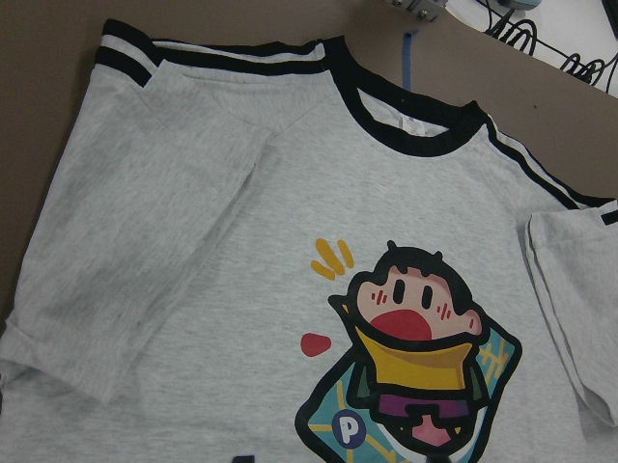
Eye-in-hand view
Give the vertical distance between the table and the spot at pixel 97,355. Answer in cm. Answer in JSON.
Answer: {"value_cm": 1.7}
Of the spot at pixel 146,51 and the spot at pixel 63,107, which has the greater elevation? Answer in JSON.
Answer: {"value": "spot at pixel 146,51"}
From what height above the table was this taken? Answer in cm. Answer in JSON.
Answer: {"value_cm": 29.5}
